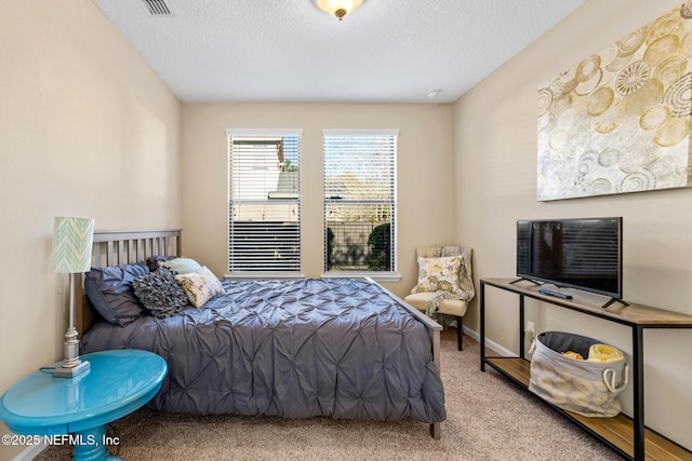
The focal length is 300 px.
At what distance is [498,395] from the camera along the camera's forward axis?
2248 mm

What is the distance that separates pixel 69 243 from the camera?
1503 mm

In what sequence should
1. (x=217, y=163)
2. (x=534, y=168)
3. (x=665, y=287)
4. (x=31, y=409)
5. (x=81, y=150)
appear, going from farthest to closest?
(x=217, y=163) → (x=534, y=168) → (x=81, y=150) → (x=665, y=287) → (x=31, y=409)

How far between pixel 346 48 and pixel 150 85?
6.39ft

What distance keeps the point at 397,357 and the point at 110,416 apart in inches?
54.6

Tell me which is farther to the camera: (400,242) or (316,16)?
(400,242)

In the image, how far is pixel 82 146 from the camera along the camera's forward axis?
201 cm

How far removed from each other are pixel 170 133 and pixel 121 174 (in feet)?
3.73

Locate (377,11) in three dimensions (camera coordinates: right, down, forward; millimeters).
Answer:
(233, -1606, 2193)

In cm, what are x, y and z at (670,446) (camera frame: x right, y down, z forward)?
(174, 116, 160)

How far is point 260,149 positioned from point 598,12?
336 centimetres

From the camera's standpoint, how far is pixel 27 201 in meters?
1.61

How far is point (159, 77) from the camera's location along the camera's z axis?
3.09m

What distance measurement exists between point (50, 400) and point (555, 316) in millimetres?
3151

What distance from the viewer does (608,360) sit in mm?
1841

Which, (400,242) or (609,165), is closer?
(609,165)

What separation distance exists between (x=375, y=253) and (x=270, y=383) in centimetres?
241

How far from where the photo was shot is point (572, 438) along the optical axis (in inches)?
70.5

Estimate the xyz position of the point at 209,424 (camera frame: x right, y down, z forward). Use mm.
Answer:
(-862, 1227, 1891)

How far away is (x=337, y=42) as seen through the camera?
8.36 feet

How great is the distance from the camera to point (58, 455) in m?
1.66

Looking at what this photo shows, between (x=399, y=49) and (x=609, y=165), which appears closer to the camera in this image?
(x=609, y=165)

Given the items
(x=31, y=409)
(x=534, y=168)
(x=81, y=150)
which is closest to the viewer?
(x=31, y=409)
